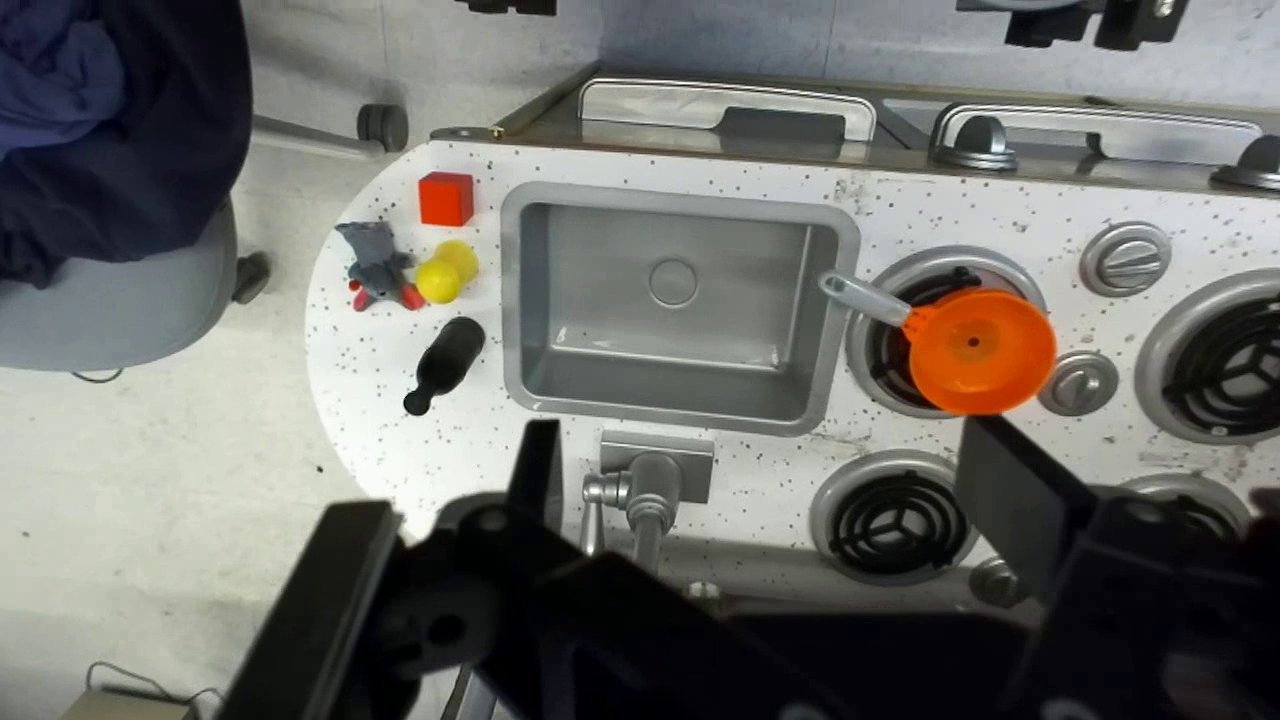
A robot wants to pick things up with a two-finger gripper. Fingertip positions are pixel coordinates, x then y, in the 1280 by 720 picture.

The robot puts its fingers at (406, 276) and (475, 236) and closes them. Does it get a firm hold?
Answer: Yes

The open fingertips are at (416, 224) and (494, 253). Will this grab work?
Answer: No

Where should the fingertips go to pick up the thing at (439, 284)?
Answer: [[422, 242], [478, 296]]

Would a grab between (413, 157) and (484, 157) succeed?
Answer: No

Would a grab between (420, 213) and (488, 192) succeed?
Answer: Yes

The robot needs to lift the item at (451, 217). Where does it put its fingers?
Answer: [[406, 186], [496, 195]]

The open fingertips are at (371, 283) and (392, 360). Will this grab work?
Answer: No

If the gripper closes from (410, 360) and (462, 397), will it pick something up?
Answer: Yes

